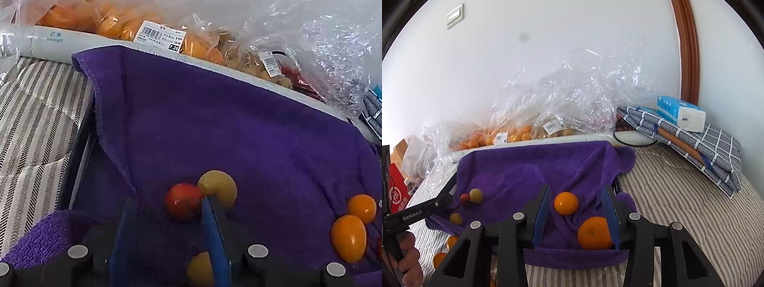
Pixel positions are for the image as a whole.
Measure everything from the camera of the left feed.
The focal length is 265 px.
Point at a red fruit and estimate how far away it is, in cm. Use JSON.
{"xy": [183, 201], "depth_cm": 15.3}
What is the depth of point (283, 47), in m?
0.329
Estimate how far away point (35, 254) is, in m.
0.090
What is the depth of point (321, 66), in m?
0.335
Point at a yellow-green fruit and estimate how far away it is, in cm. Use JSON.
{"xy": [200, 271], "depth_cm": 12.2}
